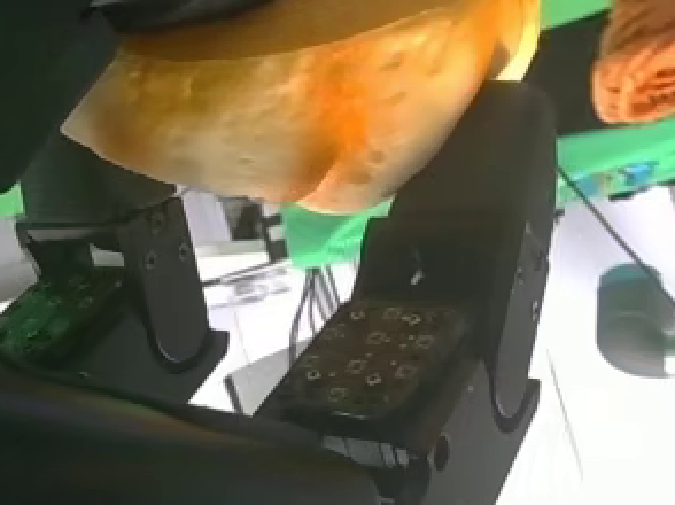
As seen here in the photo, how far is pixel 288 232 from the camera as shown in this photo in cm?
87.7

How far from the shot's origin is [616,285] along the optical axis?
1.45m

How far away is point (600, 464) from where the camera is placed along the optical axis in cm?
175.7

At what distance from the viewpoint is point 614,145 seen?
2.754 feet

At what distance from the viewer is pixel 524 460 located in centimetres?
180.3

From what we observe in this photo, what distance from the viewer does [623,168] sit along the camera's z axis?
904 mm
